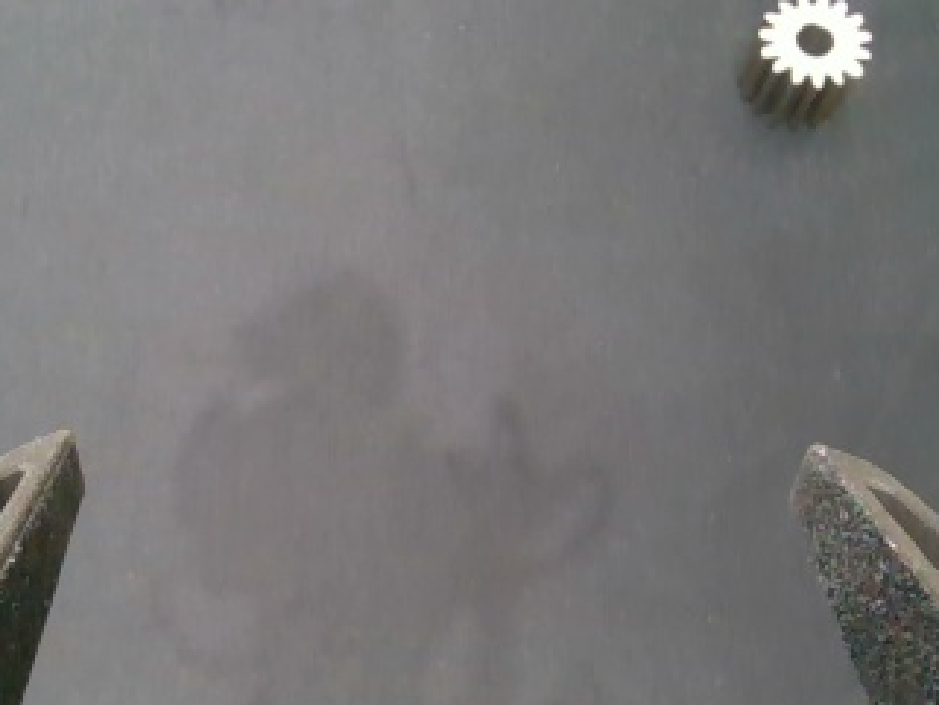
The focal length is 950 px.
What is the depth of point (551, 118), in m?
0.391
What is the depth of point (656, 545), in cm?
34.7
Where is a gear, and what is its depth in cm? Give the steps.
Position in the image: (811, 54)
Endpoints: (758, 35), (852, 82)
Apparent size = √((852 − 758)² + (82 − 35)²) = 105 px
Real size ≈ 4.0 cm
Distance = focal length × real size ÷ apparent size = 950 × 4.0 ÷ 105 = 36.2 cm
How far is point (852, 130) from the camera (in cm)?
38.6
